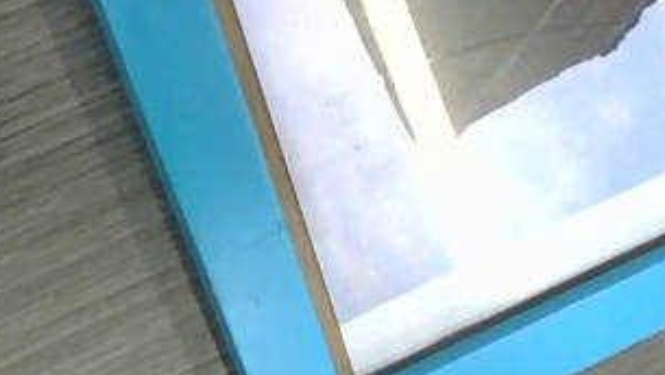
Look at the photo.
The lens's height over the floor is 19.4 cm.
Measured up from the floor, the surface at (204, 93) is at 1.6 cm.
